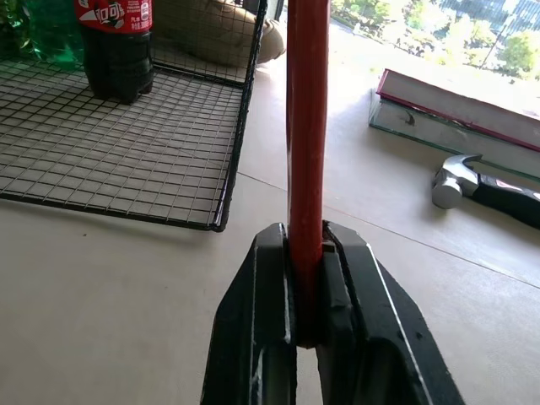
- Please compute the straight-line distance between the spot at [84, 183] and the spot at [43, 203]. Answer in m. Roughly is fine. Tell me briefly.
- The Euclidean distance from the spot at [84, 183] to the spot at [43, 203] measures 0.03 metres.
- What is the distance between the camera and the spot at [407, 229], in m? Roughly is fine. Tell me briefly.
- The camera is separated from the spot at [407, 229] by 0.26 metres.
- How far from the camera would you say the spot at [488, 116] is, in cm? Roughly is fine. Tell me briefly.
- The z-distance from the camera to the spot at [488, 116] is 37 centimetres.
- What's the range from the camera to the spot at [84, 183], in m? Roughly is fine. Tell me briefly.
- The camera is separated from the spot at [84, 183] by 0.22 metres.
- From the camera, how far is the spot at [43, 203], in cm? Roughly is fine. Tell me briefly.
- From where the picture was taken, the spot at [43, 203] is about 20 centimetres away.
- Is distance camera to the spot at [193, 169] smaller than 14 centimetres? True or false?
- false
